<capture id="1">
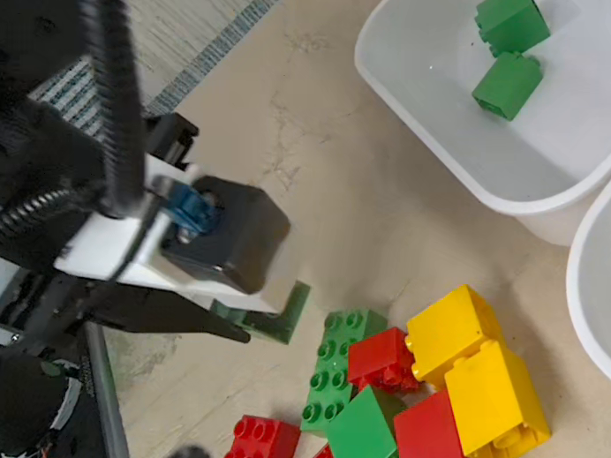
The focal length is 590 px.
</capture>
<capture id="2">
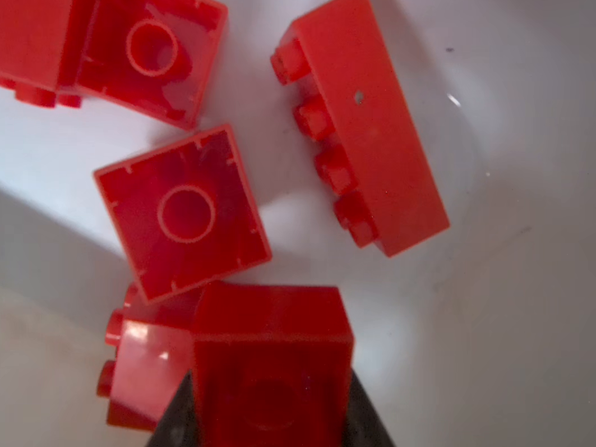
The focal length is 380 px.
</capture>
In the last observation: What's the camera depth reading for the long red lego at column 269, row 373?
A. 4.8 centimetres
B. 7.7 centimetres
B. 7.7 centimetres
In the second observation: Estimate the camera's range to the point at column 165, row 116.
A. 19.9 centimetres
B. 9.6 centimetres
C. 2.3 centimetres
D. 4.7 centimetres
B. 9.6 centimetres
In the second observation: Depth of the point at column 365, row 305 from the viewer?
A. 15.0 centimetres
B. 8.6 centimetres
A. 15.0 centimetres
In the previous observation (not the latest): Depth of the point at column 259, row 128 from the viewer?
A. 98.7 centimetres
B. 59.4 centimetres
B. 59.4 centimetres
